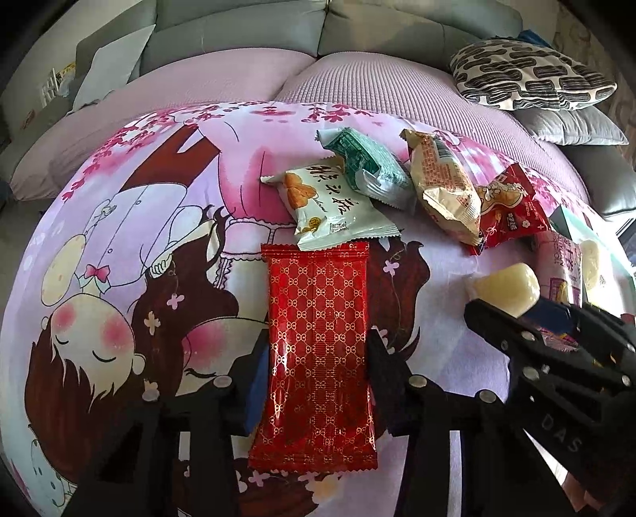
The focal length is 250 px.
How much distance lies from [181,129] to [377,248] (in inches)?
9.62

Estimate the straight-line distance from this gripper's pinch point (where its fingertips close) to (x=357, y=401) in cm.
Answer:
4.4

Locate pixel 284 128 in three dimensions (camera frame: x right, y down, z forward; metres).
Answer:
(-0.032, -0.144, 0.210)

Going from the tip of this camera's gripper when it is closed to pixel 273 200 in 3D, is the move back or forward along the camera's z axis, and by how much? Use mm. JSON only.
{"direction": "forward", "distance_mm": 28}

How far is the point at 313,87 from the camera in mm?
309

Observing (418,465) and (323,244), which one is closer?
(418,465)

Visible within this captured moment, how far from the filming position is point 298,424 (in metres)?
0.092

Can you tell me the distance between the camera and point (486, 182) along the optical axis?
19.7 cm

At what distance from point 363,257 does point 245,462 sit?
124 mm

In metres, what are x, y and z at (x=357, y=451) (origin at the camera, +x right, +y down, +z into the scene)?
(0.017, 0.077, 0.084)

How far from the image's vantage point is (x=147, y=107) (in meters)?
0.318

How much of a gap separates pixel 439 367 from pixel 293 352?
8.0cm

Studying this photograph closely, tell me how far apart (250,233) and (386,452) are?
147mm

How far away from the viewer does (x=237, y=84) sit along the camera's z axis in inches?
13.54

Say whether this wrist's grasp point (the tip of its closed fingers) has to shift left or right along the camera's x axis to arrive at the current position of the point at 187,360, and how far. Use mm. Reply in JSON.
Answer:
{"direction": "left", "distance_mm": 69}

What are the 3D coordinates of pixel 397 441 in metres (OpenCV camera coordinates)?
(0.041, 0.085, 0.097)

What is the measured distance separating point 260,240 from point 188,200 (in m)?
0.066

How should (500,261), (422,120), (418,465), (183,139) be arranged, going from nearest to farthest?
(418,465) < (500,261) < (183,139) < (422,120)

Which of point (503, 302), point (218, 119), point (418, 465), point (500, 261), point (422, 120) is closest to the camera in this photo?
point (418, 465)

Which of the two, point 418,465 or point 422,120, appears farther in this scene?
point 422,120

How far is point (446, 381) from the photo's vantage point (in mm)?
111

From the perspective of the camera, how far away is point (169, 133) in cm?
20.3

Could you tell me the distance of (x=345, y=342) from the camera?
109 millimetres

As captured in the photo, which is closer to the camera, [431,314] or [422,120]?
[431,314]

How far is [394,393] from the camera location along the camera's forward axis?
73 mm

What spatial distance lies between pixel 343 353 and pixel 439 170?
0.131 metres

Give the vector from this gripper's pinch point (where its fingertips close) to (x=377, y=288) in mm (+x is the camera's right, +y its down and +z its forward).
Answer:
(34, -26, 5)
